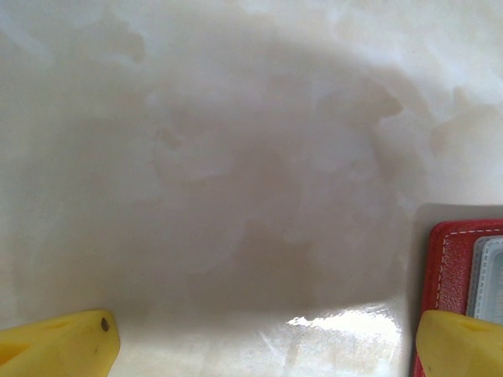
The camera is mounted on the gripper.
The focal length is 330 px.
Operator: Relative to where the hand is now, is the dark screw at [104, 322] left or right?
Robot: left
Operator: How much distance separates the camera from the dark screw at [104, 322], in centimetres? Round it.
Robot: 9 centimetres
